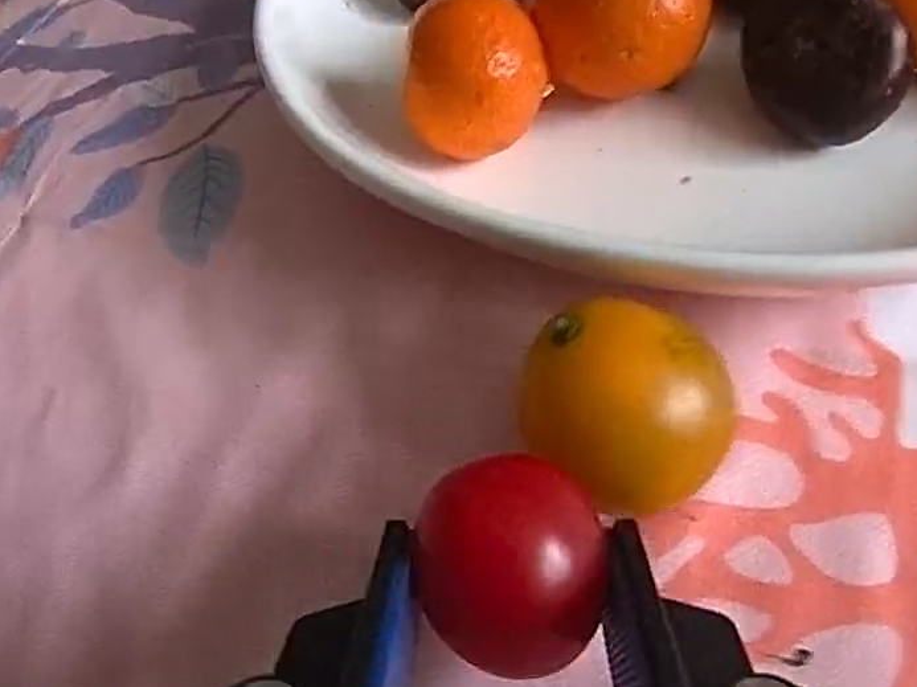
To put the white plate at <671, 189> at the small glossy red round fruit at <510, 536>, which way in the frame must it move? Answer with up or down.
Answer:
Down
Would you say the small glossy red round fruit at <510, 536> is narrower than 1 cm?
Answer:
No
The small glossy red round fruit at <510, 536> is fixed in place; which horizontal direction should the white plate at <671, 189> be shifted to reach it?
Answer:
Left
